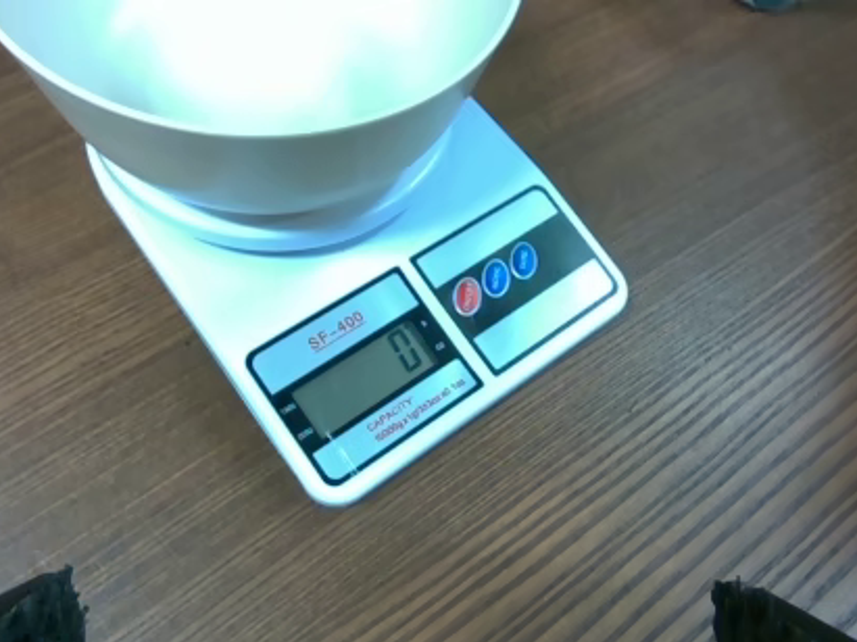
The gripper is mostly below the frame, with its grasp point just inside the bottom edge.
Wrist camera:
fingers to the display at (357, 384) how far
Something like 14.9 centimeters.

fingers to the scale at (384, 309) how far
Something like 16.5 centimeters.

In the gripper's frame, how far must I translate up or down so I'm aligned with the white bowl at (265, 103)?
You'd move 5.3 centimeters up.

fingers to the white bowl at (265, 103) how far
Something like 22.0 centimeters.

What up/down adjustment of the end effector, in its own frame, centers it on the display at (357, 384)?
You'd move 3.6 centimeters down.

